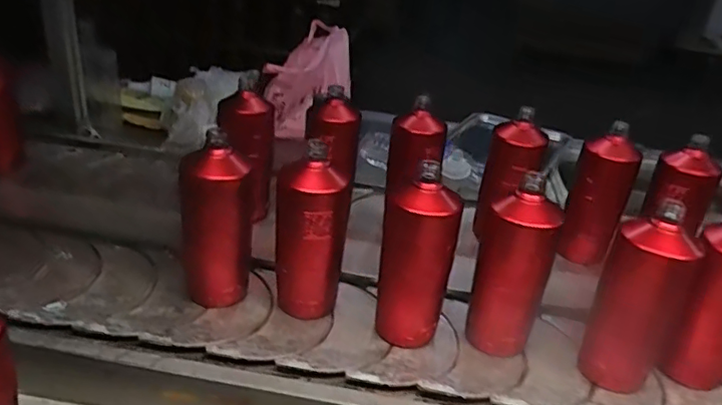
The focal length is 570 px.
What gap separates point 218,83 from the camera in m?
1.33

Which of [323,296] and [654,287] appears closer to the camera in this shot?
[654,287]

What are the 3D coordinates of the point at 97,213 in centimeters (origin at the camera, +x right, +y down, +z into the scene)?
(-45.9, 1.8, 99.7)

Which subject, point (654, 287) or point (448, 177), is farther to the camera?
point (448, 177)

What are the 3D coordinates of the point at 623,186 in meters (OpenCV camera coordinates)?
(0.390, -0.023, 0.850)

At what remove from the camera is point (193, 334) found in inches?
25.22

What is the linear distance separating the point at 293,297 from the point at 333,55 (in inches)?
30.50

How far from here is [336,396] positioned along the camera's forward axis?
22.43 inches

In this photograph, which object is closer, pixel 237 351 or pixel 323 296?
pixel 237 351

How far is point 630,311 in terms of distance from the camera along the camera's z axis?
0.61 metres

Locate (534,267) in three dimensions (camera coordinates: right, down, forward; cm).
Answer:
(19.2, 7.1, 63.0)

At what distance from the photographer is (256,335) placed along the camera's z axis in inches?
25.71

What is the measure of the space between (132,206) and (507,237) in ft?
2.45

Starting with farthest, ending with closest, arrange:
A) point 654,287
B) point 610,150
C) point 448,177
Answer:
point 448,177, point 610,150, point 654,287

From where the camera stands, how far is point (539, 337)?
71.1 centimetres

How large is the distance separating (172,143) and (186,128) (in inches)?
1.73

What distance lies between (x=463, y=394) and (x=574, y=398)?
0.397 ft

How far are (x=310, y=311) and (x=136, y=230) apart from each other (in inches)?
22.32

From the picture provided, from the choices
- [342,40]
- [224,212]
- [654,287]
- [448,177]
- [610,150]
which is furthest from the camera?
[342,40]

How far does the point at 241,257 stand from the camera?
0.71 m

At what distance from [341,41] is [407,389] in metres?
0.92

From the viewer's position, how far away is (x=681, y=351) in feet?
2.12

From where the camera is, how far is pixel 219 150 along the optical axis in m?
0.65
